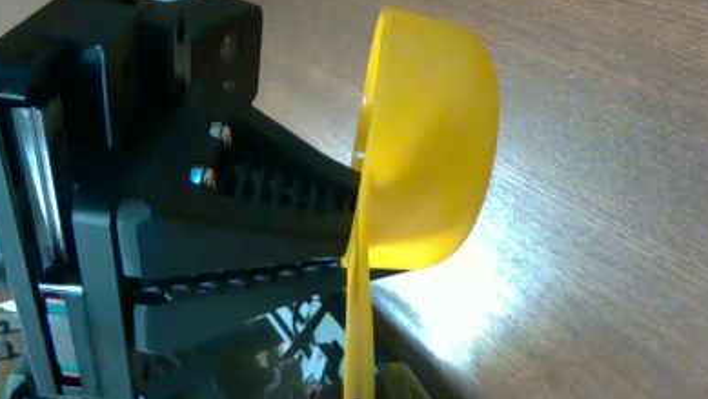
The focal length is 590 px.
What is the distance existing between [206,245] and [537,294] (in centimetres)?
24.2

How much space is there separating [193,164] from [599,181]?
0.754ft

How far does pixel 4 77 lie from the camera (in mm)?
107

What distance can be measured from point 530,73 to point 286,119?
261mm

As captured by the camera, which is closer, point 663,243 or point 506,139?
point 663,243

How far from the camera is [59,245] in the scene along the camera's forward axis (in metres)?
0.13

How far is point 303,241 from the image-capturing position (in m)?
0.14

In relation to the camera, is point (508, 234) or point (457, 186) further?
point (508, 234)

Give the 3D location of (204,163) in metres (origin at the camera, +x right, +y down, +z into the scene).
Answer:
(-0.036, -0.009, 0.141)

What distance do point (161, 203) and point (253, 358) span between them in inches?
8.94

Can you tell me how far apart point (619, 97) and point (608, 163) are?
33mm

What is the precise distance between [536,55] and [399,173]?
243 millimetres

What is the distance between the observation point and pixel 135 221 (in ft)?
0.40

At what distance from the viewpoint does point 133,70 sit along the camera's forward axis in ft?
0.45

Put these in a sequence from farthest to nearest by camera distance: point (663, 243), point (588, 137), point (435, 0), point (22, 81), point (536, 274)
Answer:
1. point (435, 0)
2. point (536, 274)
3. point (588, 137)
4. point (663, 243)
5. point (22, 81)

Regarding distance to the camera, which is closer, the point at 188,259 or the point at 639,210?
the point at 188,259

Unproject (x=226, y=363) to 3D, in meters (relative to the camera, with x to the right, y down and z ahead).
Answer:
(-0.069, 0.088, 0.321)

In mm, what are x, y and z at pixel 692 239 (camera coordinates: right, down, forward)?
(151, 18, 266)

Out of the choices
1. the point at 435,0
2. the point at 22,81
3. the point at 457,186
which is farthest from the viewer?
the point at 435,0

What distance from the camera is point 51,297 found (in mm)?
136

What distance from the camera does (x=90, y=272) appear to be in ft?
0.43

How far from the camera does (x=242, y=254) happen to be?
137 millimetres

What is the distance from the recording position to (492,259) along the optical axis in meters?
0.35
